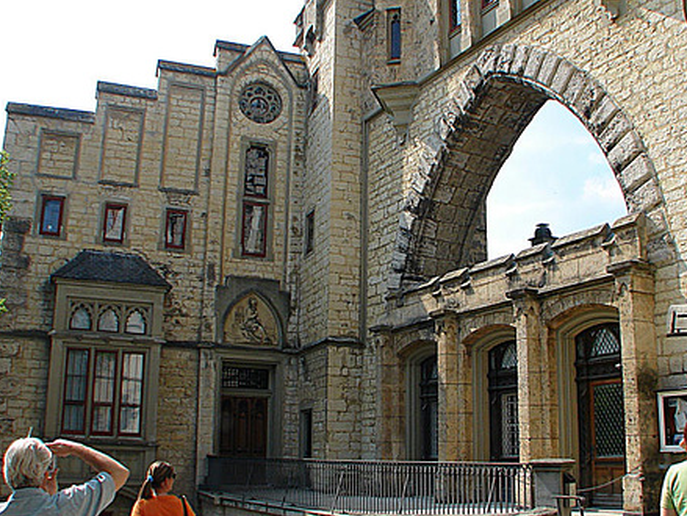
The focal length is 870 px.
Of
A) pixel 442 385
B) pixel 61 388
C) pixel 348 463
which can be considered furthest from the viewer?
pixel 61 388

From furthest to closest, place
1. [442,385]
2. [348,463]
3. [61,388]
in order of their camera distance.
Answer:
[61,388] → [442,385] → [348,463]

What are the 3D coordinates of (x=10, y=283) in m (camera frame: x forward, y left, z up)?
(19.47, 7.41, -0.57)

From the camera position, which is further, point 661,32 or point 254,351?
point 254,351

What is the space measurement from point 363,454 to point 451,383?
3456mm

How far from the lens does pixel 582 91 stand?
14.1m

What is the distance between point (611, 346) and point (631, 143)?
3210mm

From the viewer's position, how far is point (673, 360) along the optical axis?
11701 millimetres

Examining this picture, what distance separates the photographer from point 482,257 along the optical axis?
62.3ft

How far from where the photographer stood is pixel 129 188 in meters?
20.8

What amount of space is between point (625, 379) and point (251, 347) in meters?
10.7

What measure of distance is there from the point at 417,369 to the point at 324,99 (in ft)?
23.0

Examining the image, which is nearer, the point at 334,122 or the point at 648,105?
the point at 648,105

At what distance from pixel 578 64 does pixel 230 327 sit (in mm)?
10487

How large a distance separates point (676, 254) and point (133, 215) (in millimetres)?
13104

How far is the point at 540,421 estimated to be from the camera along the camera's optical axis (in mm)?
13860

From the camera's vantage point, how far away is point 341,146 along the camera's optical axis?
66.0ft

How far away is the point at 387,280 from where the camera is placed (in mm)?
18694

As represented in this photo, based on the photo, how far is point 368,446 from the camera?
723 inches

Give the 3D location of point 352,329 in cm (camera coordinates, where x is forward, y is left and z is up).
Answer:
(1922, -21, -157)

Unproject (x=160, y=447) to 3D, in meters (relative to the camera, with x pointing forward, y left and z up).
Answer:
(19.60, 4.09, -4.25)

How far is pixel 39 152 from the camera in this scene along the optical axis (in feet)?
67.0
